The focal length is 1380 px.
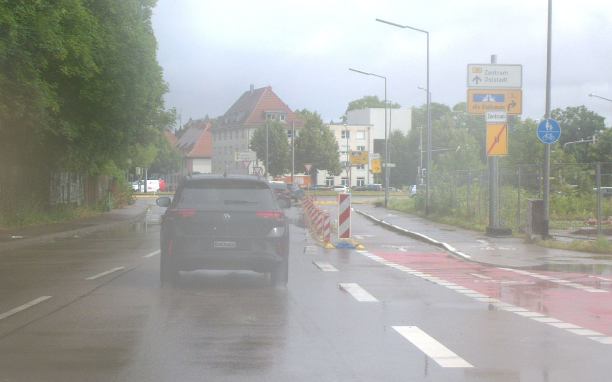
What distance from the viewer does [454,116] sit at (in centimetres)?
4026

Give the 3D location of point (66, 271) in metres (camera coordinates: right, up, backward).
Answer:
(-3.07, -1.02, -17.64)

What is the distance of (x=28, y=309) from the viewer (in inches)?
607

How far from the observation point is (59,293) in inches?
687

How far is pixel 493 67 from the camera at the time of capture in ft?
131

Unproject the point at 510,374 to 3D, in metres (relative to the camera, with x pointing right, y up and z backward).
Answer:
(5.94, -5.31, -40.34)

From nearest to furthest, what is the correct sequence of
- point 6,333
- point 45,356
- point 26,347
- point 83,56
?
point 45,356
point 26,347
point 6,333
point 83,56

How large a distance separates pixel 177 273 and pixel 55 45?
21.1 metres

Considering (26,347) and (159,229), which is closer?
(26,347)

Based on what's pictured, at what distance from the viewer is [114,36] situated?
47.6 m

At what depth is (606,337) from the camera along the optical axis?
13.3 m

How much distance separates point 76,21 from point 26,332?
29570 mm

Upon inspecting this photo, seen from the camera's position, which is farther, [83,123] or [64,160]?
[64,160]

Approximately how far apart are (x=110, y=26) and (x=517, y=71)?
1607 cm

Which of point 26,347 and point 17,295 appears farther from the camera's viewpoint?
point 17,295

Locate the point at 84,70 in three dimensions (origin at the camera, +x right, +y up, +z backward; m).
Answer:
(-6.68, 3.63, -41.69)

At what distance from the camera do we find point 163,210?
59.4ft

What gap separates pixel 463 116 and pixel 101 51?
11351mm

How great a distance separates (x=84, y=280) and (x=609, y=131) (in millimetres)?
17339

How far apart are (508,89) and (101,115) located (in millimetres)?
15528

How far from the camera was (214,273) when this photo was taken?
711 inches

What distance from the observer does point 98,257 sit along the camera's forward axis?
1789cm

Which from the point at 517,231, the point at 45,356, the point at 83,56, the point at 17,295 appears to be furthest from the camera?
the point at 83,56
